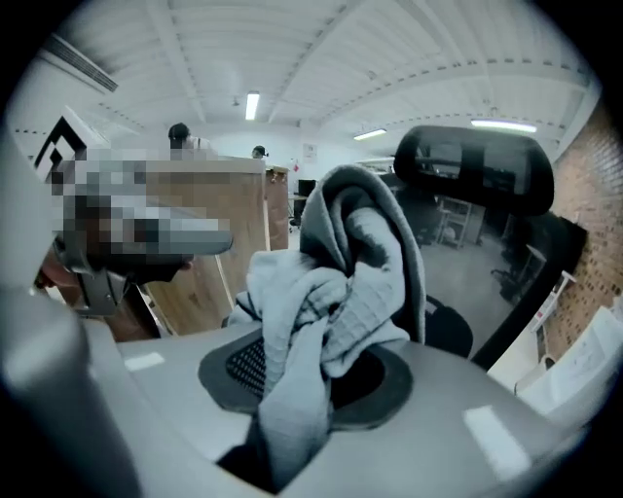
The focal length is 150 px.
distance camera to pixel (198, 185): 49 cm
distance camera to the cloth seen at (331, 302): 8 cm
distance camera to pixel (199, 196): 51 cm
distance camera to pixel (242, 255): 72 cm
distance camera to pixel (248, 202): 69 cm
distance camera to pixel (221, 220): 60 cm
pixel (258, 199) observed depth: 73 cm
